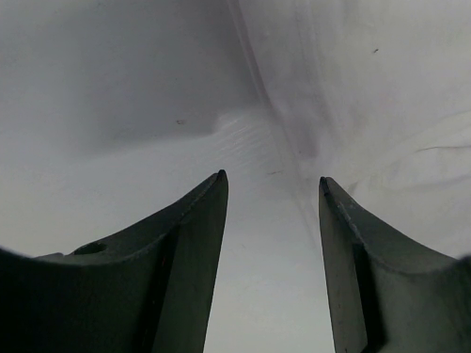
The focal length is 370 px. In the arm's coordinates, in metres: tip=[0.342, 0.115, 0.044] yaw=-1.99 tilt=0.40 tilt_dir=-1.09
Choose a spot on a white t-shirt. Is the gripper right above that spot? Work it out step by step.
White t-shirt: pixel (398, 29)
Where the gripper would land: (257, 138)
Error right in the picture ≈ 0.063 m
Error up in the picture ≈ 0.050 m
Picture right, in the arm's axes = (cos(yaw), sin(yaw)) = (cos(-1.99), sin(-1.99)) = (-0.407, -0.913)
Picture up, in the arm's axes = (-sin(yaw), cos(yaw)) = (0.913, -0.407)
Move = error right × picture right + error up × picture up = 0.063 × (-0.407, -0.913) + 0.050 × (0.913, -0.407) = (0.020, -0.078) m
Goal = tip + move = (0.342, 0.115) + (0.020, -0.078) = (0.362, 0.037) m
Distance to move = √(0.020² + (-0.078)²) = 0.081 m
Lined up (within 0.02 m)? 0.081 ≥ 0.02, so no
